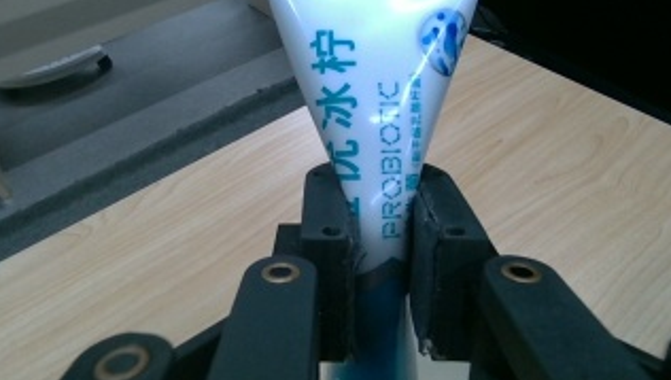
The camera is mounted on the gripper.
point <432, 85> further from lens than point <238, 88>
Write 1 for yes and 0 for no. 0
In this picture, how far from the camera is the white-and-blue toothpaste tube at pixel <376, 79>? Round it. ~8 centimetres.
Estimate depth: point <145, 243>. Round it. ~40 centimetres.
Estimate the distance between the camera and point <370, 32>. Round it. ~8 centimetres.
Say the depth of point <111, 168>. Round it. ~136 centimetres.
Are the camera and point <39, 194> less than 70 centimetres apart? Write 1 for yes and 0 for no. 0
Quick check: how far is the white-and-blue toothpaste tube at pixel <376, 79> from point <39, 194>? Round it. ~150 centimetres.
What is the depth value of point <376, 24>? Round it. ~8 centimetres.
